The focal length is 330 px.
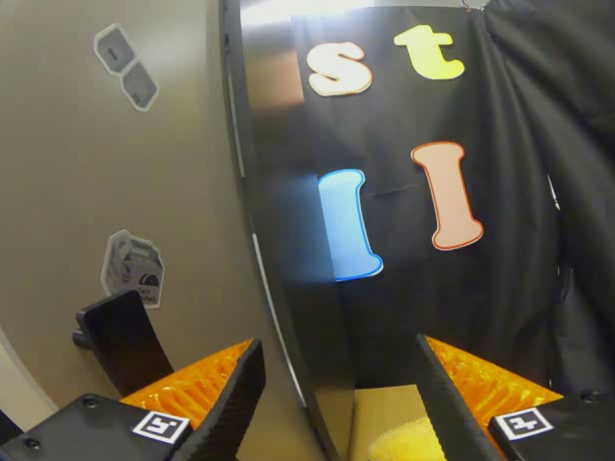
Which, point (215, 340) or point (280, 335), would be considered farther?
point (280, 335)

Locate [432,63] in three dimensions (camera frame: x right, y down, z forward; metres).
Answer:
(0.373, -0.573, 0.802)

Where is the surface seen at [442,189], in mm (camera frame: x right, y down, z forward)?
(344, -116, 762)

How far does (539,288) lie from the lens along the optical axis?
757mm

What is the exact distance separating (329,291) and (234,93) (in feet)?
1.307

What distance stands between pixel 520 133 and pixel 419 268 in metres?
0.545

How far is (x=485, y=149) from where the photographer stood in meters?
0.769

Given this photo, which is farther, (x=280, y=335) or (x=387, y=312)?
(x=387, y=312)

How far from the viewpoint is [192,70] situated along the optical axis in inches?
8.57

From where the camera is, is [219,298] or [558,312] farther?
[558,312]

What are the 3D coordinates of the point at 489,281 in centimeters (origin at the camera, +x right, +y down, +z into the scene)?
(49.5, 17.0, 77.3)

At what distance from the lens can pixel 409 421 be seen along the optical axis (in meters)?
0.609

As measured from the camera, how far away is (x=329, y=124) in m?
0.800

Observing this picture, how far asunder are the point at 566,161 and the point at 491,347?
640mm

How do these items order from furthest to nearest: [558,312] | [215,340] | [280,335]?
[558,312]
[280,335]
[215,340]

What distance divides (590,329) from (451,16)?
49.22 inches

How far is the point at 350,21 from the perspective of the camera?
0.848 metres

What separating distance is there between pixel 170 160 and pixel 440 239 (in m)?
0.712

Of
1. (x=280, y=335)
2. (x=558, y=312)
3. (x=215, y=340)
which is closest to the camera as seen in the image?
(x=215, y=340)

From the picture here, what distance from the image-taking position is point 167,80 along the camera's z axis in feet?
0.615

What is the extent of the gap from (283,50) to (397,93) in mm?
473

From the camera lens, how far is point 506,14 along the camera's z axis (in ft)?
2.105

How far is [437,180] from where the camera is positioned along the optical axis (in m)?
0.764
